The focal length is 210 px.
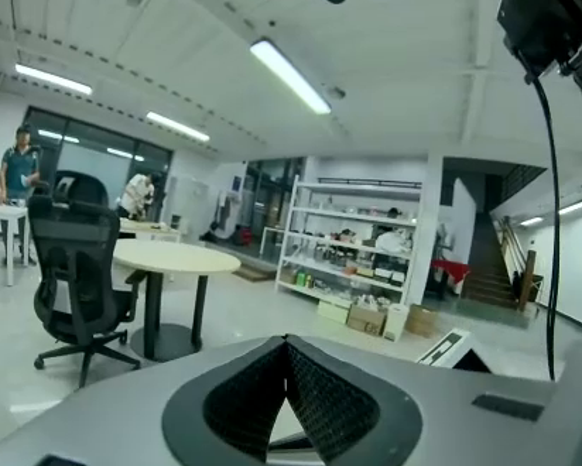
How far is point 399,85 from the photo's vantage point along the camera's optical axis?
6.586ft

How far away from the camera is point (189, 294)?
250.6cm

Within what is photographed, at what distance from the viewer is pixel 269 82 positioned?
241.2cm

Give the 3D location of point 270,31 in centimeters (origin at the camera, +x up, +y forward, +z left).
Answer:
(192.6, 157.7, 17.3)

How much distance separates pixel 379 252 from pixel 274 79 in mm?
2586

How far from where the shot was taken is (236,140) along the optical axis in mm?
4434

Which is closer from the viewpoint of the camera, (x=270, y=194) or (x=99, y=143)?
(x=99, y=143)

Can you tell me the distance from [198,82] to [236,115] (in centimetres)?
97.0

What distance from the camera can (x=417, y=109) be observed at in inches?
92.19

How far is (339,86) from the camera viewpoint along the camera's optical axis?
229.7cm

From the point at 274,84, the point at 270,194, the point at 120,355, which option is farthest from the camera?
the point at 270,194

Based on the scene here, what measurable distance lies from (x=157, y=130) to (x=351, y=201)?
15.463 ft

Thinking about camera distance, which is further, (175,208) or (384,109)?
(175,208)

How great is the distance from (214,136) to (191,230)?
2.351 metres

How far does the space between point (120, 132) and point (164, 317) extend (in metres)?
4.423

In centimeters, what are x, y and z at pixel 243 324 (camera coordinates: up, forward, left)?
(-97.3, 213.6, 49.6)

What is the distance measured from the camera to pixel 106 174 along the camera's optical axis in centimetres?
367.2

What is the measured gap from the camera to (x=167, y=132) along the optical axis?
4.510 metres

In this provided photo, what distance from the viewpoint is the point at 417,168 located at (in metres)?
5.733

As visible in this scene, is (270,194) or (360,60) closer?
(360,60)

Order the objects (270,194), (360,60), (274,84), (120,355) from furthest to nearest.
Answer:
(270,194), (274,84), (360,60), (120,355)

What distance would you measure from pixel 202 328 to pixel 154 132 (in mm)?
4789

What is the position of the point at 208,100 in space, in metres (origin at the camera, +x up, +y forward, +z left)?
(2.159, 2.996, 1.327)
